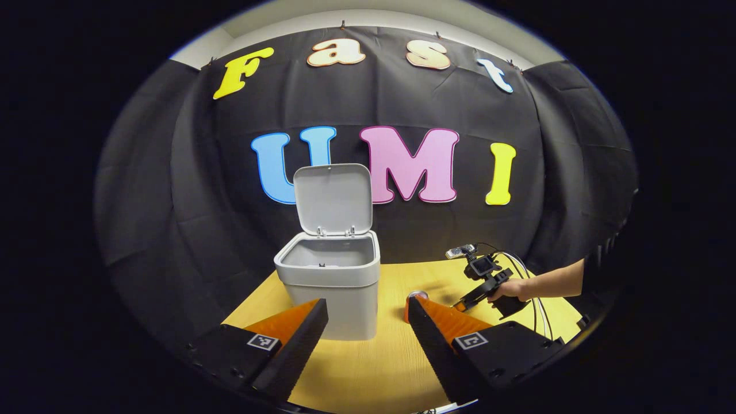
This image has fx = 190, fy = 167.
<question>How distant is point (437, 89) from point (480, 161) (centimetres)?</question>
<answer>Somewhere around 36 cm.</answer>
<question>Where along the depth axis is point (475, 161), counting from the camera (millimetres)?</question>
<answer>It's about 598 mm away.</answer>
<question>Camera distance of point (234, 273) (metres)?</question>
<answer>Around 0.71 m.</answer>
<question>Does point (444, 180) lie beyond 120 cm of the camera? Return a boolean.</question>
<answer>false</answer>
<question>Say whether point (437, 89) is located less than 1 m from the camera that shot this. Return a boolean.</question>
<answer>true</answer>
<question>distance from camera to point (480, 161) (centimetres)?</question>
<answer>It's about 60 cm away.</answer>
